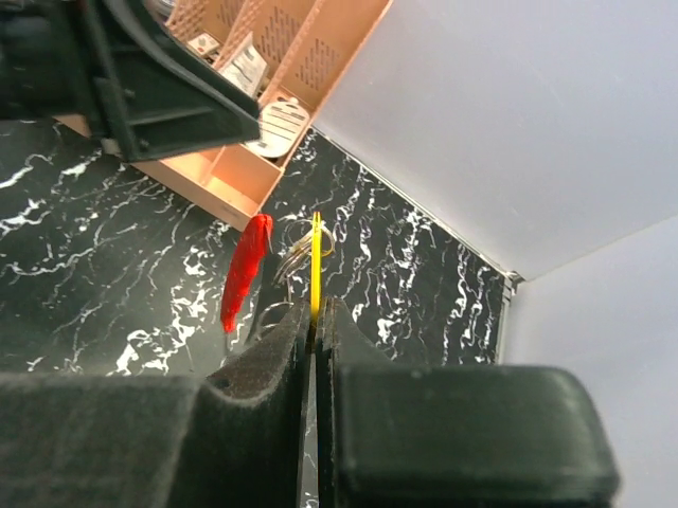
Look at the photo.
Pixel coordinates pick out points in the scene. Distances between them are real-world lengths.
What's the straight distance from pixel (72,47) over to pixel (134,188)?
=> about 35.3 cm
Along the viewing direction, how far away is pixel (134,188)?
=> about 55.0 cm
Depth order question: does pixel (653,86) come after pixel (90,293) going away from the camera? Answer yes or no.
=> yes
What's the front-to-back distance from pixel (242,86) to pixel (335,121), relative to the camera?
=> about 11.6 cm
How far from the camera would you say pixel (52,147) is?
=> about 51.8 cm
